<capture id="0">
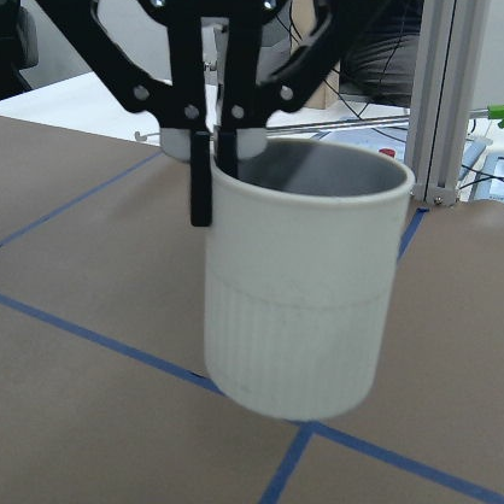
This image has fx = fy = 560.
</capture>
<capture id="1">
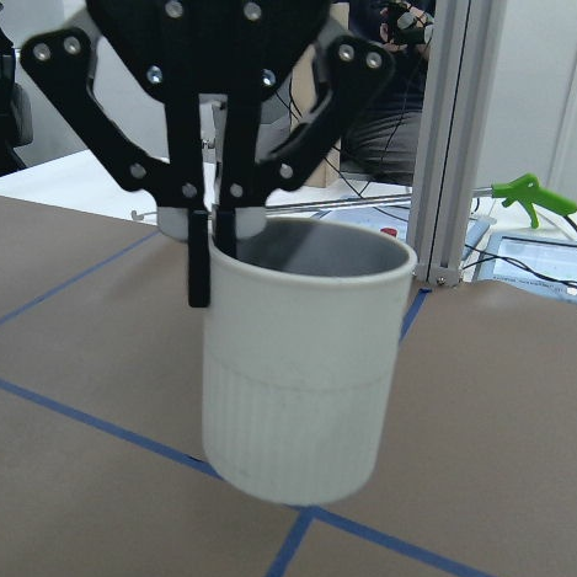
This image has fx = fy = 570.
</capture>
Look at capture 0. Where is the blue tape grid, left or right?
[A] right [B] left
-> [B] left
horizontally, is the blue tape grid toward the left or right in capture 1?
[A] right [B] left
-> [B] left
